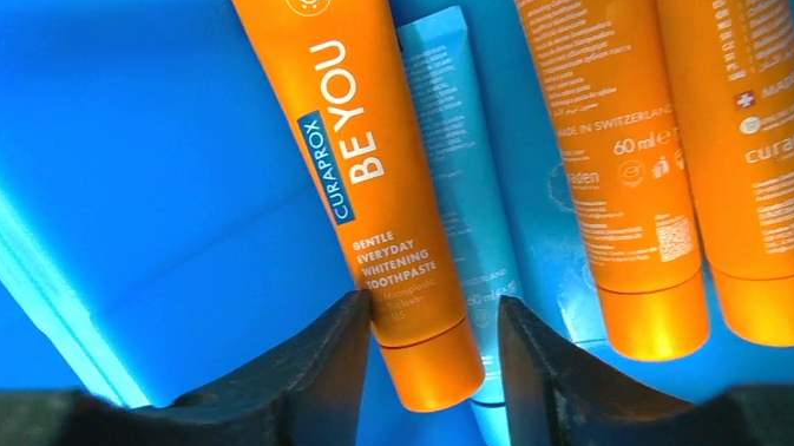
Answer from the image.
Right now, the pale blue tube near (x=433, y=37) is 79 mm from the gripper tips.
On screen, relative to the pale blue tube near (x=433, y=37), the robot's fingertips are lower.
